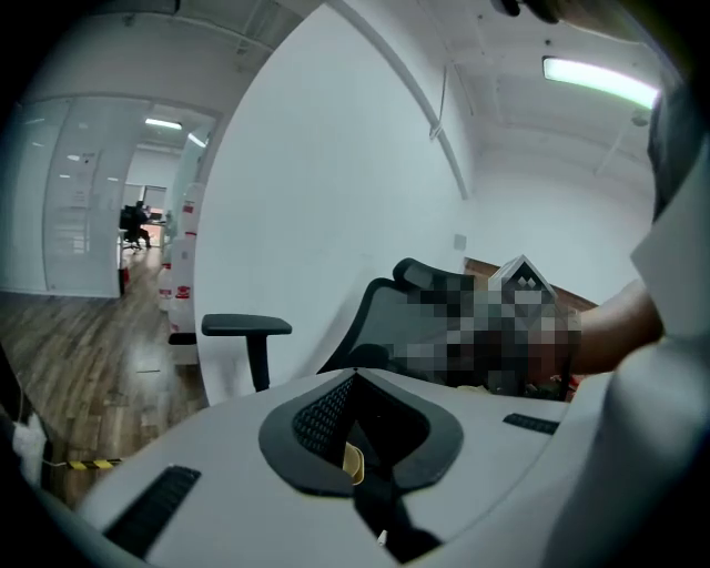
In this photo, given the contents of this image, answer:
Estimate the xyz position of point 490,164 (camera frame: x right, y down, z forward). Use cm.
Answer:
(178.3, -157.1, 152.5)

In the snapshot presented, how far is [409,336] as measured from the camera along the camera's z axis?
596mm

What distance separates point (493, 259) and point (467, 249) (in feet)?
1.117

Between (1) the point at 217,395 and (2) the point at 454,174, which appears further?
(2) the point at 454,174

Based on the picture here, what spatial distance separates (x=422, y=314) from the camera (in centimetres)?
62.6

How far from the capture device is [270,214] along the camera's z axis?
468 mm

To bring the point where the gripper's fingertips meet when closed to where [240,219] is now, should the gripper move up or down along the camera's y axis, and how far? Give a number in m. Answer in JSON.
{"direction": "up", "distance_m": 0.245}

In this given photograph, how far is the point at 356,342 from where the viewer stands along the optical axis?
635 millimetres

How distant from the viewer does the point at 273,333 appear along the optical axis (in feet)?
1.418

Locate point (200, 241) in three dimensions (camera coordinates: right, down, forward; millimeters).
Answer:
(-409, -120, 352)

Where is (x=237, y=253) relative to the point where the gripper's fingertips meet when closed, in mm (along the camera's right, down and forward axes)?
(-349, -150, 328)

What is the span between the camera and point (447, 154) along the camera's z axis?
111.3cm

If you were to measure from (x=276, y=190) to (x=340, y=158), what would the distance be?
28.8 centimetres

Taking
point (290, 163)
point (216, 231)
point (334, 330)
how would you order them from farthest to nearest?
1. point (334, 330)
2. point (290, 163)
3. point (216, 231)

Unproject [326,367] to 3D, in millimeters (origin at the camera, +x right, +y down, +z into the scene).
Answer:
(-100, 313, 601)

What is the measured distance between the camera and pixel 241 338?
20.60 inches

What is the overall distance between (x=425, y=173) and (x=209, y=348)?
1.490m

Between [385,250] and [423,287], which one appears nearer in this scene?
[423,287]

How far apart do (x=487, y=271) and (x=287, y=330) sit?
7.666ft

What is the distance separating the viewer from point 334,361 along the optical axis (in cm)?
60.7

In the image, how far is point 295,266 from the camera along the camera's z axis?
23.31 inches

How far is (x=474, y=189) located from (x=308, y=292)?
94.06 inches

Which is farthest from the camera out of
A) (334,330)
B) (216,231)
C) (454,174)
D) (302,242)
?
(454,174)

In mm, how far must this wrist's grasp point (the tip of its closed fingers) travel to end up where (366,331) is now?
558

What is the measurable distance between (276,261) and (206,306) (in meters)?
0.264

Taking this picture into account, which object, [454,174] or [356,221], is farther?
[454,174]

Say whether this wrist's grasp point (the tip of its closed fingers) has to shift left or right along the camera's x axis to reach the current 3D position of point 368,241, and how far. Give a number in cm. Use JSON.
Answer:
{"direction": "right", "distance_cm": 7.1}
